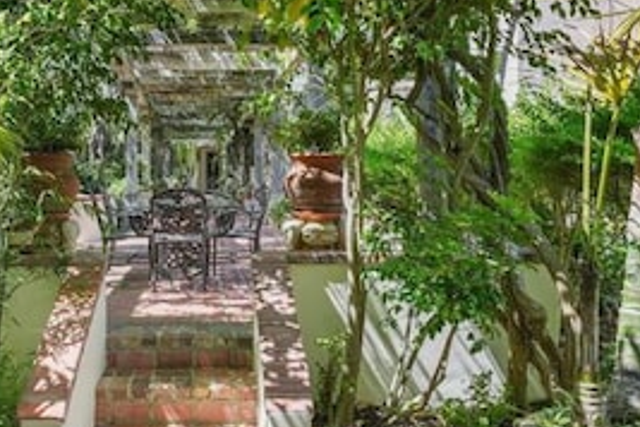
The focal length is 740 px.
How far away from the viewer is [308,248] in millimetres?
4836

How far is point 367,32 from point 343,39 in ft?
0.46

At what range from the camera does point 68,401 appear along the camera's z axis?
321cm

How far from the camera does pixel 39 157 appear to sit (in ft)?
13.9

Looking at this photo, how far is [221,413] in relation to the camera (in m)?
3.87

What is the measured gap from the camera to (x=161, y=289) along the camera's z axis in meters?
5.22

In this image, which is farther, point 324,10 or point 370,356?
point 370,356

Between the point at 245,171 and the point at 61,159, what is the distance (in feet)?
37.9

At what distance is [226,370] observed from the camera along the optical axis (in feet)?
13.8

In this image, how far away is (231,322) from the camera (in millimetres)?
4419

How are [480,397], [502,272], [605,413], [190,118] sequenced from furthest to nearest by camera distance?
[190,118] → [480,397] → [502,272] → [605,413]

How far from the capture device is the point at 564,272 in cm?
375

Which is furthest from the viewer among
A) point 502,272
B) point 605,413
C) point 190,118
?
point 190,118

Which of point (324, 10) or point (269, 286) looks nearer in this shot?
point (324, 10)

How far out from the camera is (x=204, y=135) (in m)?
19.8

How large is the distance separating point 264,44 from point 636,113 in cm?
465

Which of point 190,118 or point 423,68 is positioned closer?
point 423,68

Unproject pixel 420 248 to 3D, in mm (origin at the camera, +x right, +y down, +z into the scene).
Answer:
(463, 158, 3717)

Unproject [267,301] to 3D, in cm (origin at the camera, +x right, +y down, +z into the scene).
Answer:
(-31, 48, 413)

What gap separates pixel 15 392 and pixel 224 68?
553 centimetres

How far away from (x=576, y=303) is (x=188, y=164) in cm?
2085

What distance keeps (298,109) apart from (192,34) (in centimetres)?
209

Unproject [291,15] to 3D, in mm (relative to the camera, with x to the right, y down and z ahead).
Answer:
(-144, -921, 3399)
